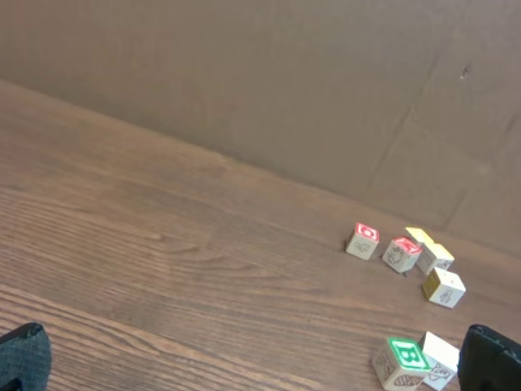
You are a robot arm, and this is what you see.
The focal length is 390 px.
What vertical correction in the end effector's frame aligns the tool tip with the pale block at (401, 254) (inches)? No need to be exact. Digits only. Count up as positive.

-7

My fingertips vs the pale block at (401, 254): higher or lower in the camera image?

lower

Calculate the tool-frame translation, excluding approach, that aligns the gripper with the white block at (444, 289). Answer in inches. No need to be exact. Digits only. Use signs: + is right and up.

[9, -8]

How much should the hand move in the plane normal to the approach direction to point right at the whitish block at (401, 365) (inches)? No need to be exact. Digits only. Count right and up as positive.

[5, -7]

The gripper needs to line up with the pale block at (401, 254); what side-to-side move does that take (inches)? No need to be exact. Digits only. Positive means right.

7

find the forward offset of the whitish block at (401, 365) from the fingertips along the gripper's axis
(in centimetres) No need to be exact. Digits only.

15

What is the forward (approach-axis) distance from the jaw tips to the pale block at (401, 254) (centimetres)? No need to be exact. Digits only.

33

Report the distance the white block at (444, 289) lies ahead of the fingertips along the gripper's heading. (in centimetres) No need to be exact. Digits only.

28

